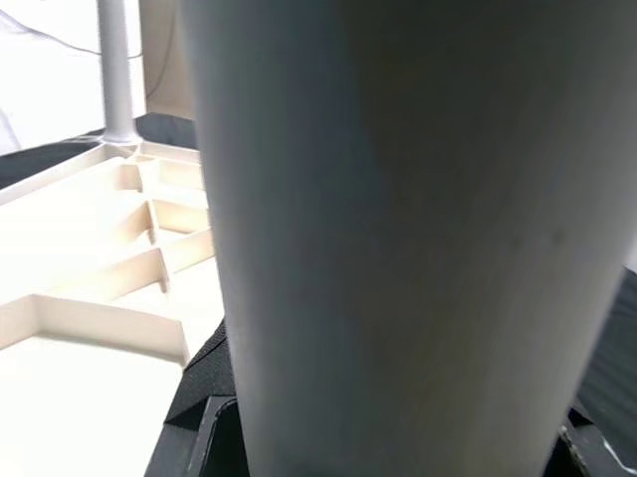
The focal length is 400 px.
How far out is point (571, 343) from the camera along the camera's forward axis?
0.05 m

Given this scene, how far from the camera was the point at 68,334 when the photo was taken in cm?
25.9

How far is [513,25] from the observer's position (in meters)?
0.04

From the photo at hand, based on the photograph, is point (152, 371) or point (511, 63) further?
point (152, 371)

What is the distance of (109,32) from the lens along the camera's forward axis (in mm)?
448

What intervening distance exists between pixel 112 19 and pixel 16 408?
40.8 cm

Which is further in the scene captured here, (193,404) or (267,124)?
(193,404)

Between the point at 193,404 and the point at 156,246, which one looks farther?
the point at 156,246

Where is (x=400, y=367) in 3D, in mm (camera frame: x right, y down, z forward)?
(10, 17, 50)

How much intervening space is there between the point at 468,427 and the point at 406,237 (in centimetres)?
3.0

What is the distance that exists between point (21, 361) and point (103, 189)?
0.23m

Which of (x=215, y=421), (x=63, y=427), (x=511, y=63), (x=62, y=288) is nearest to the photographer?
(x=511, y=63)

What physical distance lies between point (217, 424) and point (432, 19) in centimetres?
6.2

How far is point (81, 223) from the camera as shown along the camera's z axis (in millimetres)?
378

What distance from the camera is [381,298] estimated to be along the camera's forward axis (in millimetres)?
47

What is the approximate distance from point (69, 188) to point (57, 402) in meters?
0.25

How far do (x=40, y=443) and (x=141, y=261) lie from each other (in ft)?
0.44

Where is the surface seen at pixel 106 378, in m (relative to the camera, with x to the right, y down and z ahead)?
(-0.126, 0.086, 0.236)

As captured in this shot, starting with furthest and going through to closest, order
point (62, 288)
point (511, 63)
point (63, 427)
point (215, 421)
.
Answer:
1. point (62, 288)
2. point (63, 427)
3. point (215, 421)
4. point (511, 63)

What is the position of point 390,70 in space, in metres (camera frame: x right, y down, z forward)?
(0.007, -0.016, 0.039)

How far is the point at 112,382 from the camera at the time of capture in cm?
23.5

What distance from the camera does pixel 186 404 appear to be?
0.217 ft

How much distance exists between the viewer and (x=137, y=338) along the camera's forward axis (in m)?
0.26
